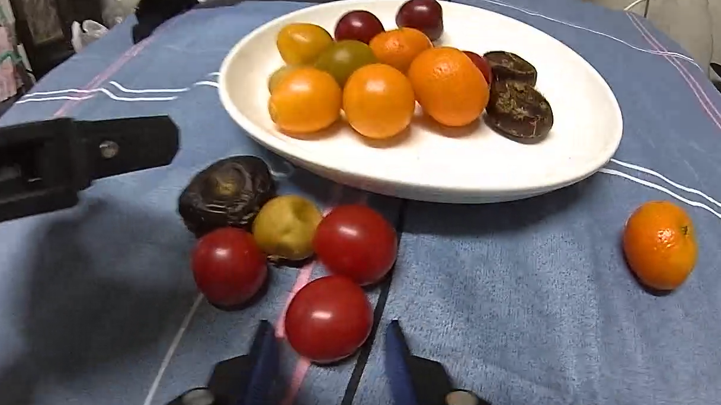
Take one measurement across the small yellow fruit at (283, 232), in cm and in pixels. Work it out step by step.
Physical span ≈ 2.7 cm
Edges: (277, 259), (293, 195)
Span in pixels = √((293 − 277)² + (259 − 195)²) = 66 px
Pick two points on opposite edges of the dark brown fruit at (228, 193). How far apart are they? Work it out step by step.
Physical span ≈ 4.6 cm
Edges: (177, 203), (275, 185)
Span in pixels = √((275 − 177)² + (203 − 185)²) = 100 px
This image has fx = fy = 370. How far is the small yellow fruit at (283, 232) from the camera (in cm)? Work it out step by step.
Distance from the camera = focal length × physical span ÷ span in pixels = 370 × 2.7 ÷ 66 = 15.1 cm
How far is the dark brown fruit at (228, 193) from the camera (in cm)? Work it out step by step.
Distance from the camera = focal length × physical span ÷ span in pixels = 370 × 4.6 ÷ 100 = 17.0 cm
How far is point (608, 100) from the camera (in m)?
0.167
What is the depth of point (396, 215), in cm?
16.3
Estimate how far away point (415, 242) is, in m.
0.154
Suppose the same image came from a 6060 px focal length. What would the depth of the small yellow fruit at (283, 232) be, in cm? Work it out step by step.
Distance from the camera = focal length × physical span ÷ span in pixels = 6060 × 2.7 ÷ 66 = 247.9 cm
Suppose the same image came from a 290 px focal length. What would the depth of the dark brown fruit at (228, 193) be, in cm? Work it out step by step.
Distance from the camera = focal length × physical span ÷ span in pixels = 290 × 4.6 ÷ 100 = 13.3 cm
